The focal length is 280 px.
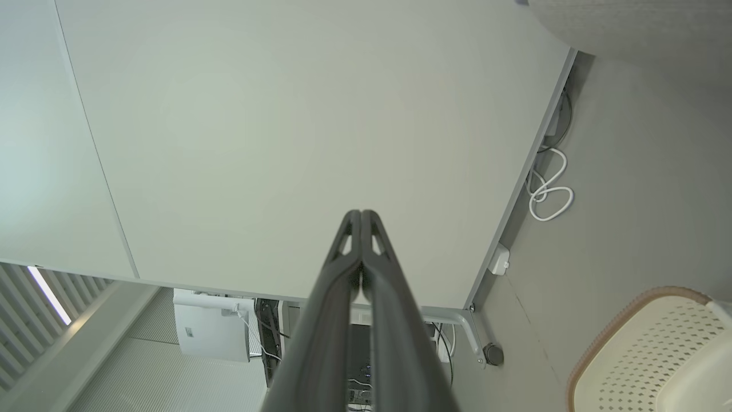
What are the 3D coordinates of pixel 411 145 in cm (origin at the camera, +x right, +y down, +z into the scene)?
(12.4, -15.1, 72.0)

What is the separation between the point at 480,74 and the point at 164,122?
77.8 cm

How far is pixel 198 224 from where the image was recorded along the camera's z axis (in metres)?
0.850

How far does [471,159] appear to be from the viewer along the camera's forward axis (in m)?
0.737

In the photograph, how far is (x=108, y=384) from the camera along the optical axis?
2116 millimetres

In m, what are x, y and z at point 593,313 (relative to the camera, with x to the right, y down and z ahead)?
(0.485, 0.231, 0.568)

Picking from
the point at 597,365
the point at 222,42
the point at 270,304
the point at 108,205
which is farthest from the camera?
the point at 270,304

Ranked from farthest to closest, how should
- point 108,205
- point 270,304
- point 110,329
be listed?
point 110,329
point 270,304
point 108,205

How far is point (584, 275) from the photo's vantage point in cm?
60.6

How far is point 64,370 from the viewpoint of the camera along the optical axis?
1874 millimetres

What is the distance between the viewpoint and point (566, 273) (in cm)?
65.7

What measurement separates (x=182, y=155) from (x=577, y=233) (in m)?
1.009

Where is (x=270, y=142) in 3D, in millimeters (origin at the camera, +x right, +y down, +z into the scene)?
(-240, -159, 722)

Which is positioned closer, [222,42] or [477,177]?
[222,42]

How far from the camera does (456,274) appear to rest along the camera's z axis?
943 millimetres

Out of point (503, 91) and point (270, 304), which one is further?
point (270, 304)

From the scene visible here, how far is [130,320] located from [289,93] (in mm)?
2967

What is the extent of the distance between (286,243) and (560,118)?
85.3 cm

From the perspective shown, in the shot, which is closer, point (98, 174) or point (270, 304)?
point (98, 174)

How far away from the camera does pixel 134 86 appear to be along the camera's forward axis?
2.127 feet

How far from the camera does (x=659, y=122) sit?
0.472 meters

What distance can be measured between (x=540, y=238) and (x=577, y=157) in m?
0.235

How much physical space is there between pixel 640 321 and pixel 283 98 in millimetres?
759
